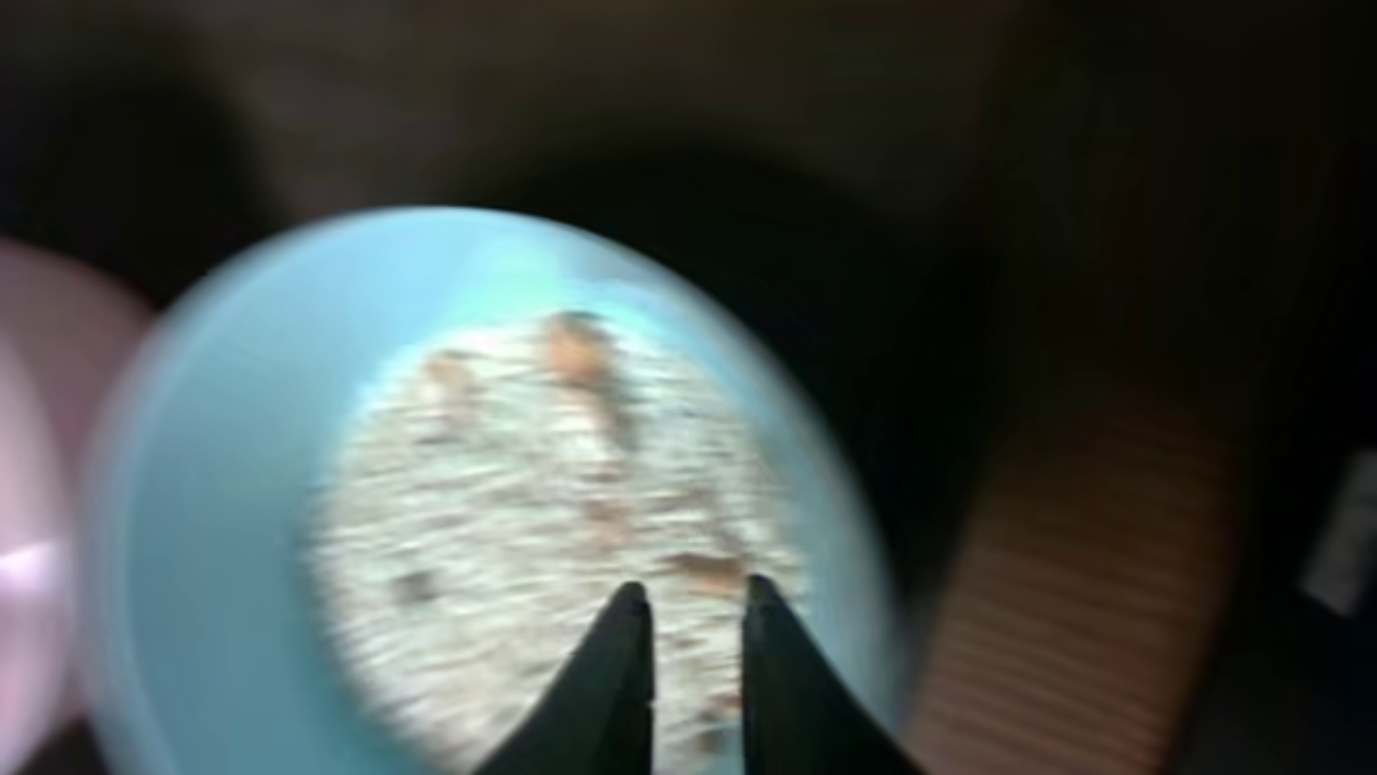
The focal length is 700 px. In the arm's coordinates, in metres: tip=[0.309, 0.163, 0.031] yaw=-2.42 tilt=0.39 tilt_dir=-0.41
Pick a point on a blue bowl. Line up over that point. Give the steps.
Blue bowl: at (222, 692)
Going straight down, the gripper lands at: (711, 568)
Gap right in the picture: about -0.082 m
Gap up in the picture: about -0.021 m
Picture right, in the arm's axes = (cos(yaw), sin(yaw)) = (cos(-2.42), sin(-2.42)) = (-0.751, -0.661)
Picture up, in the arm's axes = (-sin(yaw), cos(yaw)) = (0.661, -0.751)
Move = gap right * picture right + gap up * picture up = -0.082 * (-0.751, -0.661) + (-0.021) * (0.661, -0.751) = (0.048, 0.070) m
Target = tip + move = (0.309, 0.163) + (0.048, 0.070) = (0.357, 0.233) m
Length of the move = sqrt(0.048^2 + 0.070^2) = 0.085 m
Already lined up (within 0.02 m)? 0.085 >= 0.02, so no
